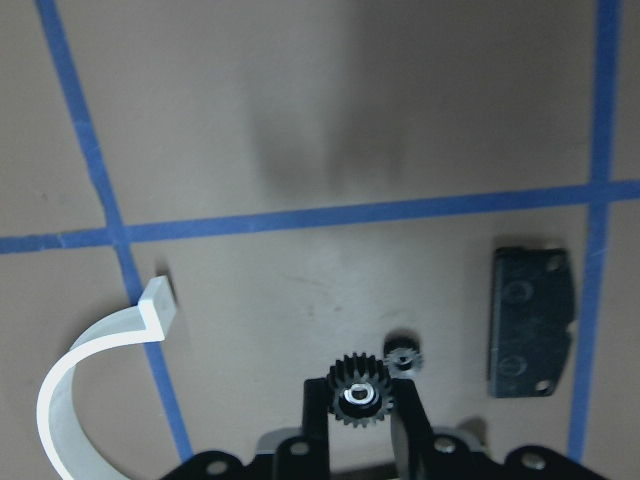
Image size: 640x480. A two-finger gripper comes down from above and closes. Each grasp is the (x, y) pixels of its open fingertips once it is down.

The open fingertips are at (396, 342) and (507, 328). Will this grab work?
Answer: No

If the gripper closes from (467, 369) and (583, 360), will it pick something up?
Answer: Yes

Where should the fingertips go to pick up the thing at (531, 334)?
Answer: [[467, 325], [590, 318]]

